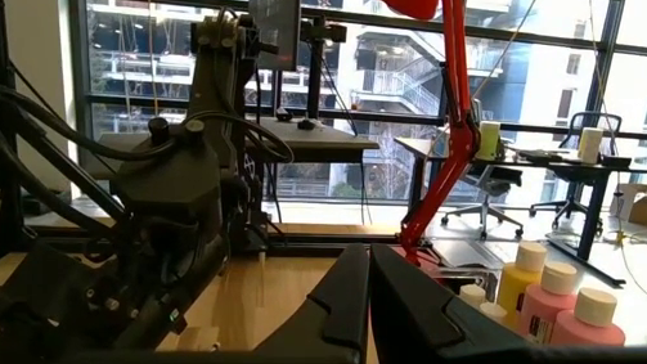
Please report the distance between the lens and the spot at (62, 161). 669mm
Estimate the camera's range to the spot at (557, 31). 3549mm
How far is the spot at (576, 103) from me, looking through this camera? 3715mm
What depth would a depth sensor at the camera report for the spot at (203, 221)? 285mm
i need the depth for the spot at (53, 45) 3127mm
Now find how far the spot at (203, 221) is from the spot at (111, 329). 87mm
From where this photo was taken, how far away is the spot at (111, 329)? 261mm
